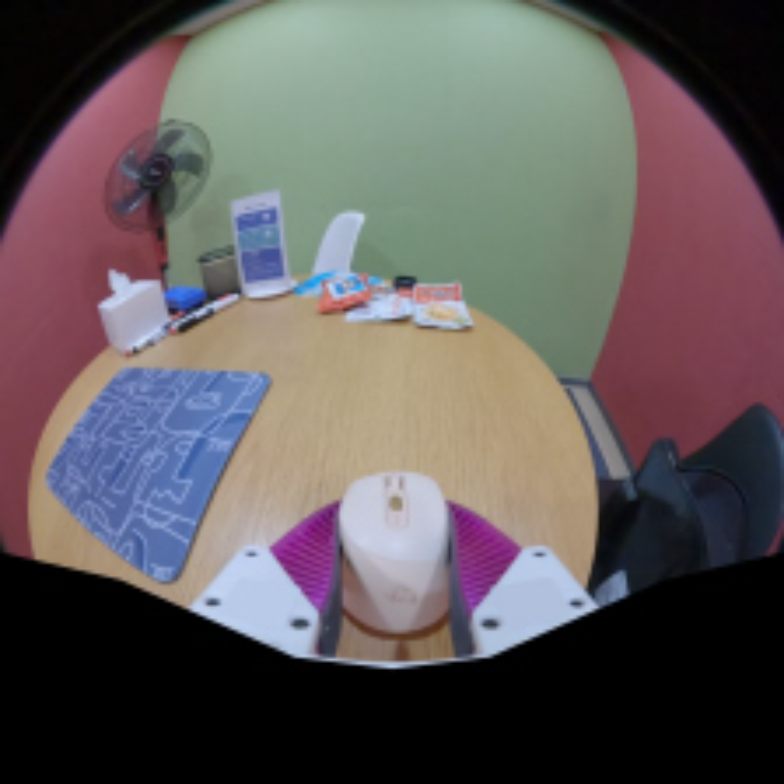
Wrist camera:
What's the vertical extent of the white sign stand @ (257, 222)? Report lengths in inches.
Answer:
7.1
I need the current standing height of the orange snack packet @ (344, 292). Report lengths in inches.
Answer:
1.2
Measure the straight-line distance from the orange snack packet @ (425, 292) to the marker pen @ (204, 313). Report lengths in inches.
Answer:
15.5
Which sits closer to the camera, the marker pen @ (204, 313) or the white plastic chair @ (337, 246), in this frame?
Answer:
marker pen
